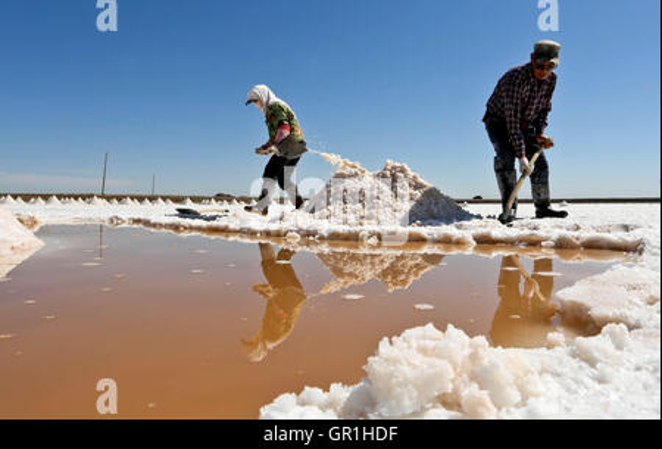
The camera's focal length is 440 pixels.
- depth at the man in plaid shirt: 4.2 m.
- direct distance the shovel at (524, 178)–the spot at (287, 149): 2.4 m.
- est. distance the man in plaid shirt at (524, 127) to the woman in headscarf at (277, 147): 2.5 m.
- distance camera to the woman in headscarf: 4.8 m.
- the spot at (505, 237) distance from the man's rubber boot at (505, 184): 1.3 m.
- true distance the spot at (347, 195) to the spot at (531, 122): 1.9 m.
